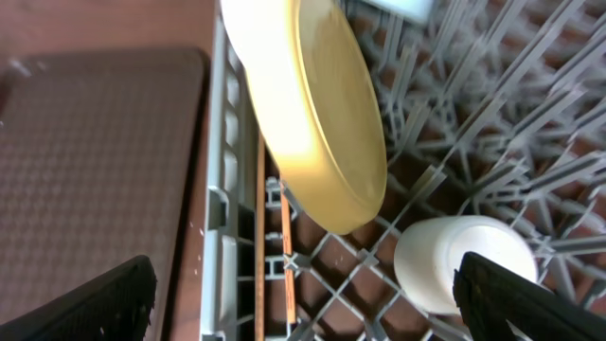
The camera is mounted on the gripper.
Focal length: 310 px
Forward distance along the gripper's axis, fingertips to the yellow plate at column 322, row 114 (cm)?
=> Only counting the approach direction, the yellow plate at column 322, row 114 is forward of the fingertip plane by 8.3 cm.
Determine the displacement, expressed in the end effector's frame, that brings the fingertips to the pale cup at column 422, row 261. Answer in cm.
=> The TCP reaches the pale cup at column 422, row 261 after a tool-frame translation of 7.9 cm right, 6.6 cm down and 8.4 cm forward.
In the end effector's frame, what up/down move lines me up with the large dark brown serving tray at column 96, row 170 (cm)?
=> In gripper coordinates, the vertical correction needed to align with the large dark brown serving tray at column 96, row 170 is 7.8 cm down.
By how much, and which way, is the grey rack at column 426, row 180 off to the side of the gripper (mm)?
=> The left-right offset of the grey rack at column 426, row 180 with respect to the end effector is 94 mm right.
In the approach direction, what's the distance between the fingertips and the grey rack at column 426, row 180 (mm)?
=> The axial distance from the jaws to the grey rack at column 426, row 180 is 134 mm.
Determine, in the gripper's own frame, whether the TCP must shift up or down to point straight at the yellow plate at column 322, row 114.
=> To aim directly at the yellow plate at column 322, row 114, the end effector must shift, in its own frame, up.
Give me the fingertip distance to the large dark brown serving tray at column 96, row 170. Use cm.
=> The distance separating the large dark brown serving tray at column 96, row 170 from the fingertips is 35.4 cm.
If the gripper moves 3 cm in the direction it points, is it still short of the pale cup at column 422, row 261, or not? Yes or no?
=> Yes
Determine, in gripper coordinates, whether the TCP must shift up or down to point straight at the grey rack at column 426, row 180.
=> In the tool frame, pointing straight at the grey rack at column 426, row 180 requires the gripper to move down.
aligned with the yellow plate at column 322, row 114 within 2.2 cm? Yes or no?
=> No
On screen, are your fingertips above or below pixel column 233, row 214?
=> In the picture, the fingertips are below pixel column 233, row 214.
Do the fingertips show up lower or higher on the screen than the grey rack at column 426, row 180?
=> In the camera image, the fingertips appear lower than the grey rack at column 426, row 180.
